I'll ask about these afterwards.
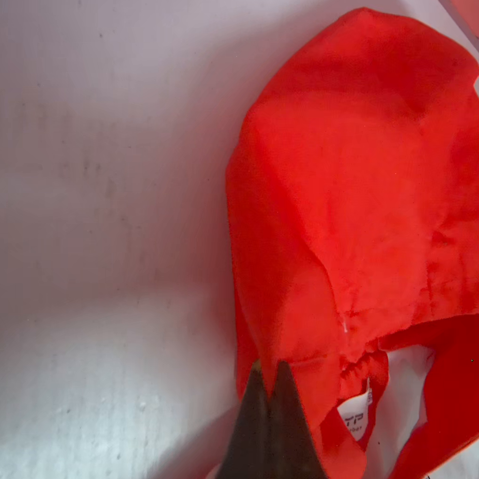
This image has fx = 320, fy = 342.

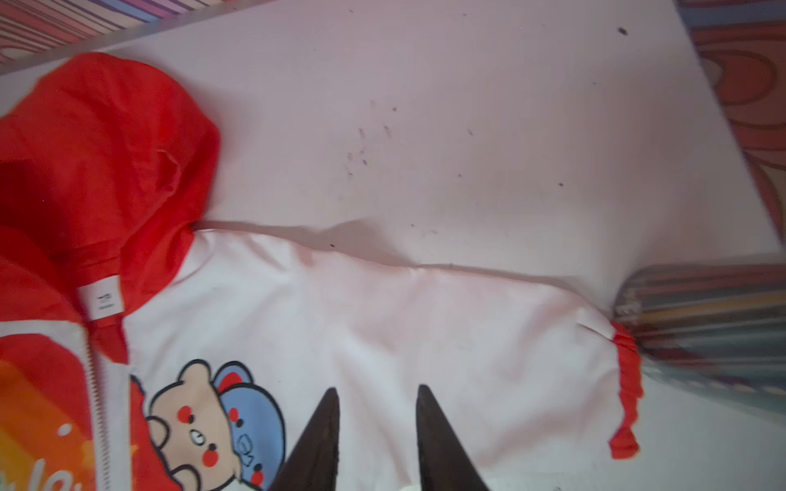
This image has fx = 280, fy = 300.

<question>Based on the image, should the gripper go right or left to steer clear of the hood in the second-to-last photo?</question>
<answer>left</answer>
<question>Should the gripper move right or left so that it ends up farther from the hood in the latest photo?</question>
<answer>right</answer>
